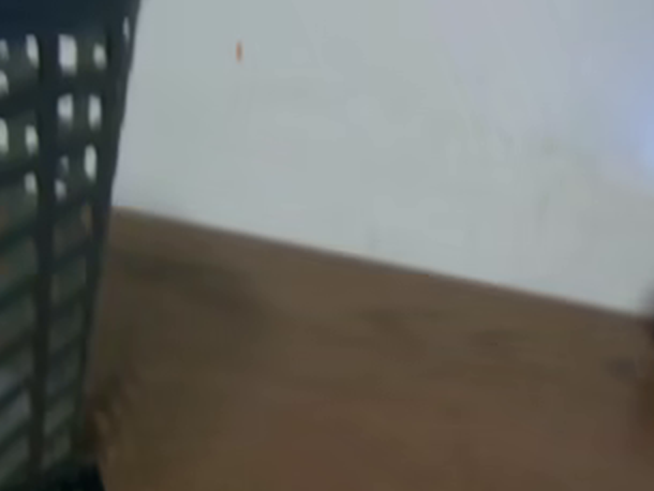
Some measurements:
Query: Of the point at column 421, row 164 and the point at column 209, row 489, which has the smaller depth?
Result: It's the point at column 209, row 489.
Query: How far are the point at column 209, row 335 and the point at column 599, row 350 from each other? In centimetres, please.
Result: roughly 31.4cm
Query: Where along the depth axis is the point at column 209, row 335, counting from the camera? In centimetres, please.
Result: About 51.9cm from the camera.
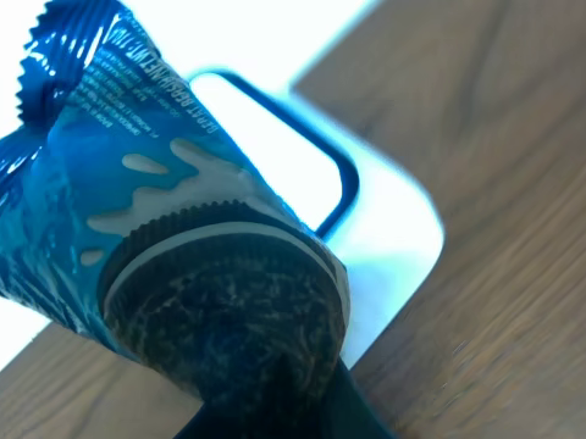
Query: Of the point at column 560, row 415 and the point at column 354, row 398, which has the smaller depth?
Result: It's the point at column 354, row 398.
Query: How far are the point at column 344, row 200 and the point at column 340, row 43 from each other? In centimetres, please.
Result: roughly 14.7cm
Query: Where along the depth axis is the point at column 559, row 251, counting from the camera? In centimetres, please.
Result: About 15.9cm from the camera.
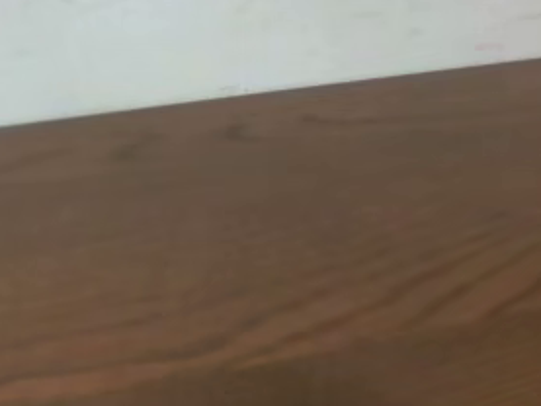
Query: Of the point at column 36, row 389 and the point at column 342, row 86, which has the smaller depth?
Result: It's the point at column 36, row 389.
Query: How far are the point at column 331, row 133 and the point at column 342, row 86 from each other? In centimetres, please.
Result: roughly 9.9cm
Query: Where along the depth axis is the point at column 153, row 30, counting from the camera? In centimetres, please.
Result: About 54.5cm from the camera.
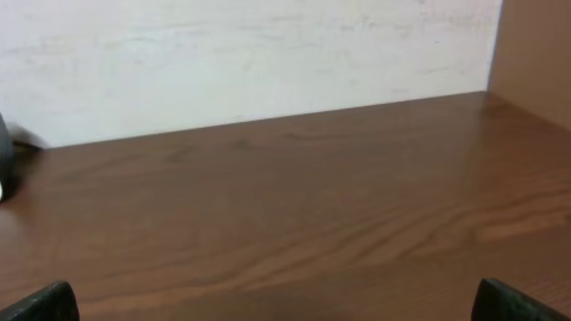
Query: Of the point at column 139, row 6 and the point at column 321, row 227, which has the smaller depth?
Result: It's the point at column 321, row 227.
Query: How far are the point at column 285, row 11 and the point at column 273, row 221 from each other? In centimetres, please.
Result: roughly 30.2cm
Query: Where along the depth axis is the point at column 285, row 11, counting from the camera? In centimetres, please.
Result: About 53.1cm from the camera.
